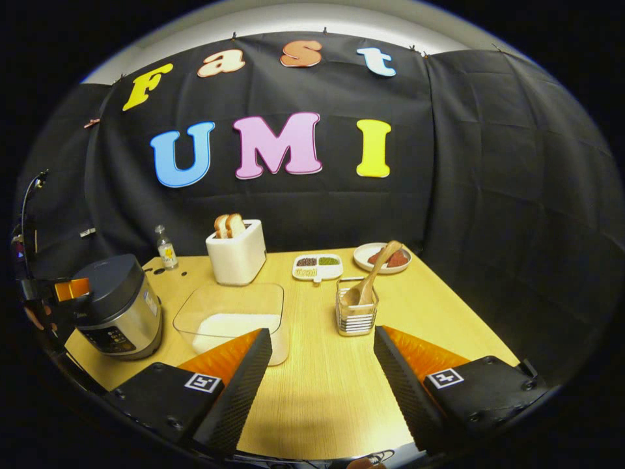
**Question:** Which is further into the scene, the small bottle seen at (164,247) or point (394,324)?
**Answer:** The small bottle seen at (164,247).

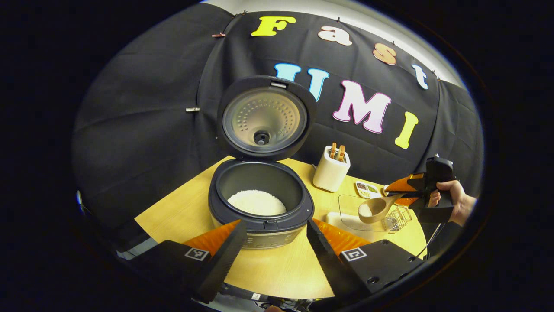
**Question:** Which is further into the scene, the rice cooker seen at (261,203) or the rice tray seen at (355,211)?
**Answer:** The rice tray.

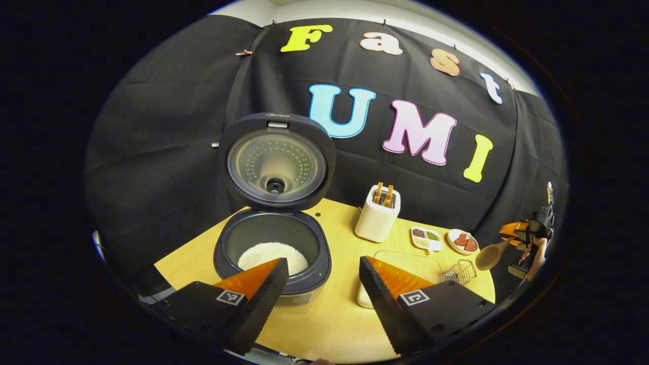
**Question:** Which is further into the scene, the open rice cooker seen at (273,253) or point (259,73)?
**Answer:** Point (259,73).

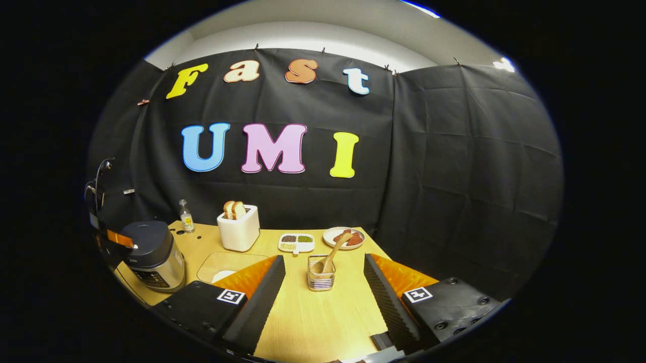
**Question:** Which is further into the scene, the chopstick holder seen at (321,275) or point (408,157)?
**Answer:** Point (408,157).

